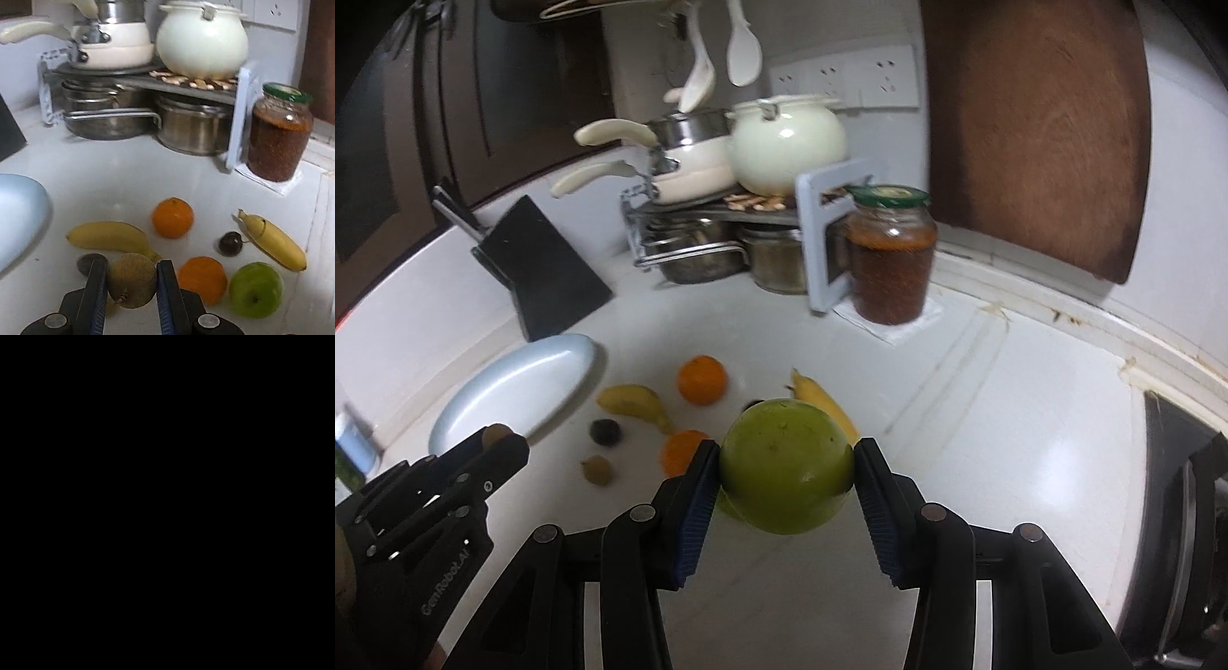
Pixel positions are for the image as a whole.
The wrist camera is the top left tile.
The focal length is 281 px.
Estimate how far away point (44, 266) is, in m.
0.28
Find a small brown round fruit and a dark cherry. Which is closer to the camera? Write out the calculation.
Small brown round fruit: pixel (131, 281), depth: about 11.1 cm
Dark cherry: pixel (229, 243), depth: about 28.3 cm
Compare the depths: 11.1 < 28.3
Closer: small brown round fruit
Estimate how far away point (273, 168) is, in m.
0.40
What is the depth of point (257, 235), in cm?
29.7
